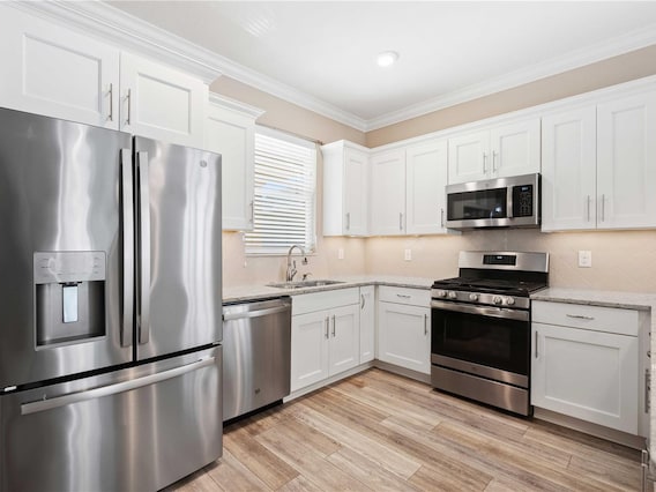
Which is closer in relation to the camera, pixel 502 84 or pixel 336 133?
pixel 502 84

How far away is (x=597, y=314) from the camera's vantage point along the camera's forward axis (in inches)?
88.9

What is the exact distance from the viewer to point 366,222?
13.1 ft

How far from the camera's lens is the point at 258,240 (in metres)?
3.29

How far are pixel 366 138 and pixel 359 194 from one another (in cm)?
98

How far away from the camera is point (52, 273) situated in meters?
1.49

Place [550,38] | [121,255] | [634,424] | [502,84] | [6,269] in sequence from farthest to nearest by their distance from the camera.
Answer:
[502,84] > [550,38] > [634,424] > [121,255] > [6,269]

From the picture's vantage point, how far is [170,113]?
2.17 metres

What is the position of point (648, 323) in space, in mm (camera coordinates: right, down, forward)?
(1921, 467, 2079)

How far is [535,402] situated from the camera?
2.51 meters

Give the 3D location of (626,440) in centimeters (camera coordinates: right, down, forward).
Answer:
(191, 124, 222)

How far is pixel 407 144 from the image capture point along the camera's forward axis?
362 cm

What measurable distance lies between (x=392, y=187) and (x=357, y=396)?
2.12 meters

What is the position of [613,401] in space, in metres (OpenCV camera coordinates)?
(1.82, 0.99, 2.22)

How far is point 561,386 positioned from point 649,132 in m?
1.82

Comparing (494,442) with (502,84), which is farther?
(502,84)

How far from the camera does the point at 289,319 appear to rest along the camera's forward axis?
2725mm

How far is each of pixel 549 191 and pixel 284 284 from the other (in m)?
2.35

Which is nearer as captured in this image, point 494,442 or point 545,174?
point 494,442

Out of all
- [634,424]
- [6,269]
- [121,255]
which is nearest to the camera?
[6,269]

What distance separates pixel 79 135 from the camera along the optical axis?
5.09 feet

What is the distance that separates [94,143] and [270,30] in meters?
1.60

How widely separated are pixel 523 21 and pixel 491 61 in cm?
54
